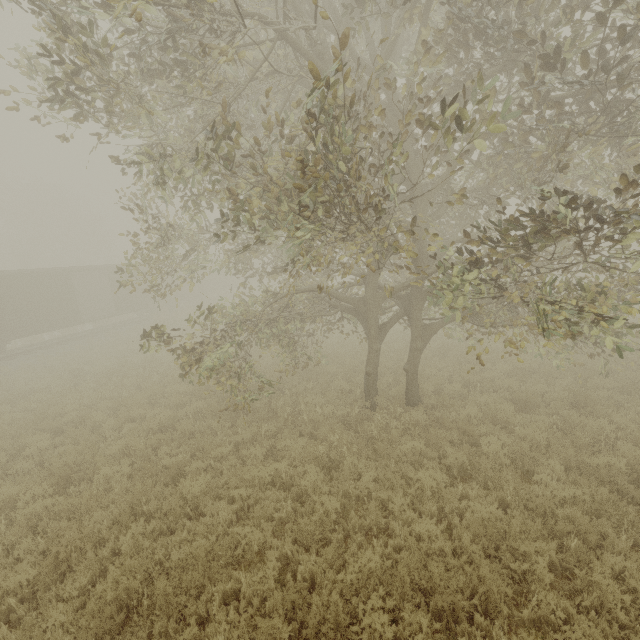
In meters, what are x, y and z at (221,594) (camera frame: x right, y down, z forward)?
(-1.50, 4.18, 4.87)

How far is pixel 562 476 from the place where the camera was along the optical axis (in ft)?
21.9

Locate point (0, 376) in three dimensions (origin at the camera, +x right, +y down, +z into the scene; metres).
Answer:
(-15.76, 2.79, 15.79)

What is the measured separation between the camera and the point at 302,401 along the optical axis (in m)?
10.3

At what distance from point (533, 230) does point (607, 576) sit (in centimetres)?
507

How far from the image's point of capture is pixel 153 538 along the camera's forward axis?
593 centimetres

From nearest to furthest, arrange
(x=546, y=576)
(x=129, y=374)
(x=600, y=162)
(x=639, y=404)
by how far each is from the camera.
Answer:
(x=546, y=576) → (x=600, y=162) → (x=639, y=404) → (x=129, y=374)

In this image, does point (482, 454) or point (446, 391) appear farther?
point (446, 391)

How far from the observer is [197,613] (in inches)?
186

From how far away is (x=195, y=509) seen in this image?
684 cm

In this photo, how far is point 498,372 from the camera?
11727 mm

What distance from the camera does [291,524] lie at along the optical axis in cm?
611

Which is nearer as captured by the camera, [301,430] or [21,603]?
[21,603]

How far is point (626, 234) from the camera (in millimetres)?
4059

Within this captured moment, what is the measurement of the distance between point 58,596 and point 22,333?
19230mm

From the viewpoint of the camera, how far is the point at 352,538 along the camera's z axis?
5762 mm

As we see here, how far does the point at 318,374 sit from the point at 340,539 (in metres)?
7.54

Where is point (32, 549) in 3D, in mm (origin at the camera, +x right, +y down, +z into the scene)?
(-5313, 4241, 5914)

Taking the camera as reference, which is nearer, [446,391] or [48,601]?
[48,601]

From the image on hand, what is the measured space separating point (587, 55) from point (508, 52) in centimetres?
170

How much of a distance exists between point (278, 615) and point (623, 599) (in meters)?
4.65

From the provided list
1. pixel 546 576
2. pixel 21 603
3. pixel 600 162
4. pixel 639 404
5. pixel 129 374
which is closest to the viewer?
pixel 546 576

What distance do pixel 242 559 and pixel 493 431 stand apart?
21.4 ft
